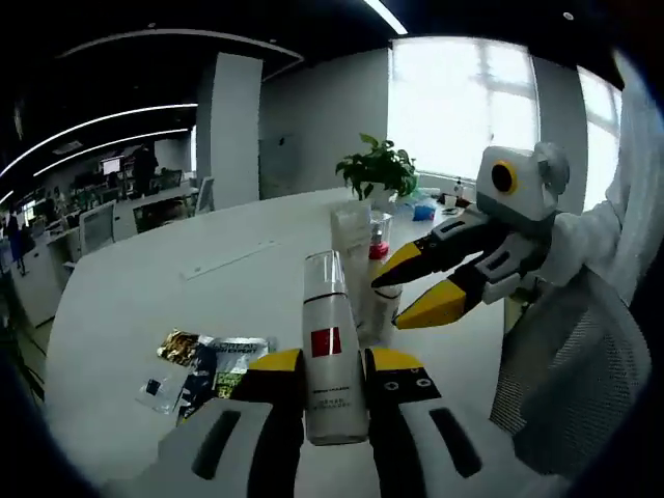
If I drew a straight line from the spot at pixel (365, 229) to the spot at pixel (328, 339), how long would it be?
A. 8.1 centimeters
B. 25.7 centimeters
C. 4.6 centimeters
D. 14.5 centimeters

D

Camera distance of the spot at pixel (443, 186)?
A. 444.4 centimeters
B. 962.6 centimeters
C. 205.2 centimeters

C

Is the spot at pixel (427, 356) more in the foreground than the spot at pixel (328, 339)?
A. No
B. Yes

A

